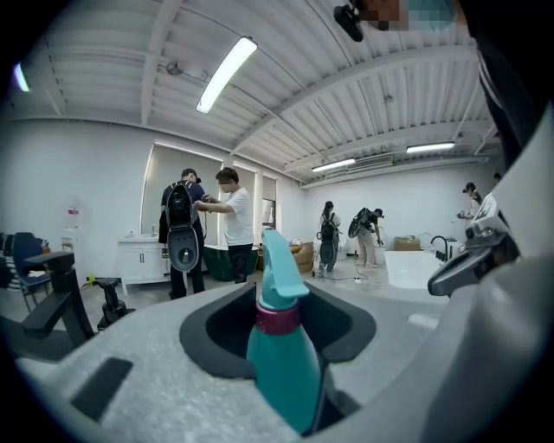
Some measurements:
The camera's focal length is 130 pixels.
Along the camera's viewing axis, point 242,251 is 1.45 meters out.
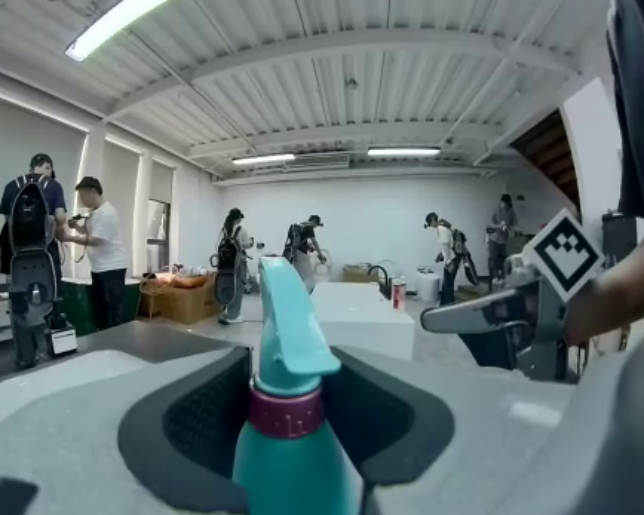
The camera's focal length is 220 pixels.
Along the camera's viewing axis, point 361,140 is 3.71 meters out.
